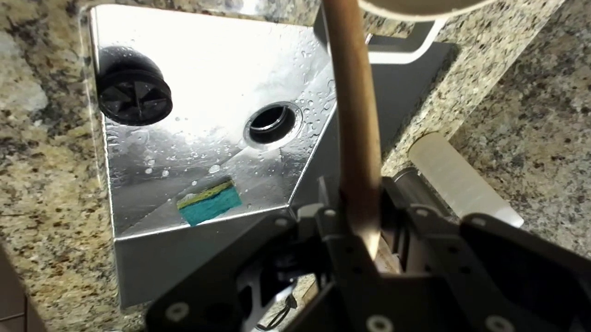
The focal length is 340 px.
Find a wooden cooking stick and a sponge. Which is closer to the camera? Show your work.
Wooden cooking stick: pixel (356, 102), depth ≈ 15.0 cm
Sponge: pixel (210, 203), depth ≈ 66.2 cm
Depths: 15.0 < 66.2
Closer: wooden cooking stick
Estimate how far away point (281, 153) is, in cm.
67.5
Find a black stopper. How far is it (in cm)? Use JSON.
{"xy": [136, 94], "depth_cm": 41.4}
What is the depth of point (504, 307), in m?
0.074
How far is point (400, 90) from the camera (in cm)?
50.0
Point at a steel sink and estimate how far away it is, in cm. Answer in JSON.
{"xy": [208, 69], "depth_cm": 46.4}
